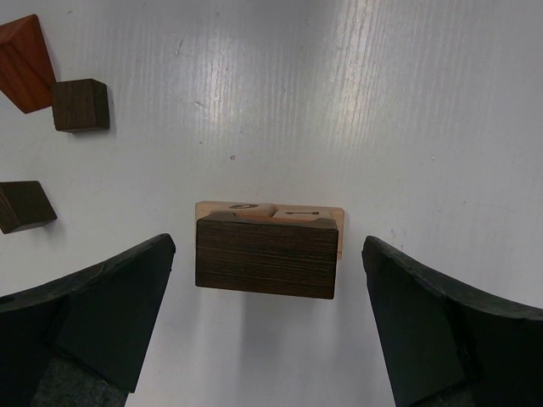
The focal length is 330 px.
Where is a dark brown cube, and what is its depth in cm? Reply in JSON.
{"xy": [277, 256], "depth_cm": 13.6}
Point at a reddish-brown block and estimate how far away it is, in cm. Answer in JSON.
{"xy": [27, 75], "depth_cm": 20.5}
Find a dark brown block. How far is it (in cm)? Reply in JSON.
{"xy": [25, 207], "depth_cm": 21.0}
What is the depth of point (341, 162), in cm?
20.3
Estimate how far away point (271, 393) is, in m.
0.224
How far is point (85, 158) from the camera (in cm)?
22.2
